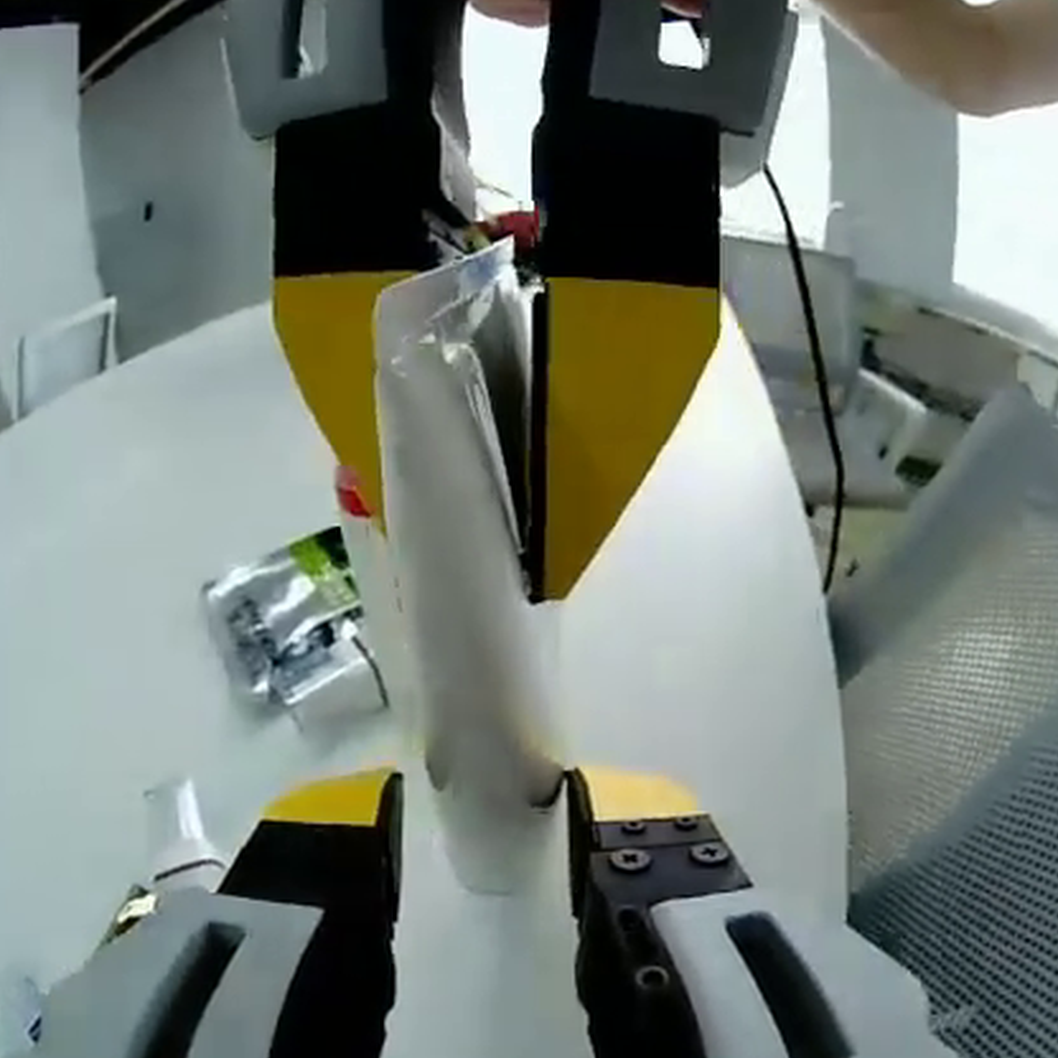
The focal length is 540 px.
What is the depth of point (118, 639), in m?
0.270
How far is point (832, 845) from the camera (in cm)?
15.0
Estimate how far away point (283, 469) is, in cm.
42.6
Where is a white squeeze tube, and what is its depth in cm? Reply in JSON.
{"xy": [443, 380], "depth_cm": 5.9}
